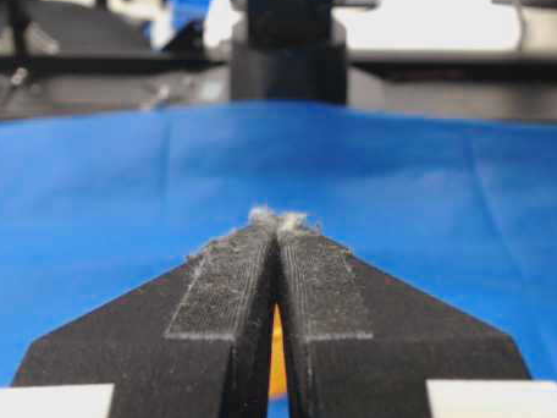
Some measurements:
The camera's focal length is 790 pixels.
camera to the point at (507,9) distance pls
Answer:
Approximately 1.069 meters
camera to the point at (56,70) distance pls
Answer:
Approximately 0.964 meters
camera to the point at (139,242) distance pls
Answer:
Approximately 0.656 meters
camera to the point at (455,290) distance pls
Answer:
Approximately 0.583 meters
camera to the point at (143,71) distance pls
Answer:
Approximately 0.951 meters
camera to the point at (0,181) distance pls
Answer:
Approximately 0.734 meters
